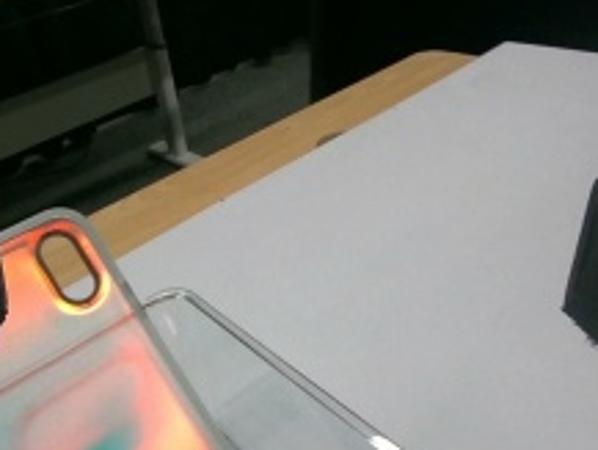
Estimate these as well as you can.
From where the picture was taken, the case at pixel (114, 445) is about 0.19 m away.
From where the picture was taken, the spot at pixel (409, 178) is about 0.43 m away.
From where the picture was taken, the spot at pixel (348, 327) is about 0.30 m away.
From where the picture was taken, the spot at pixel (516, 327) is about 0.30 m away.
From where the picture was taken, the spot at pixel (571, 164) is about 0.42 m away.
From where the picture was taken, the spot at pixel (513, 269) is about 0.33 m away.
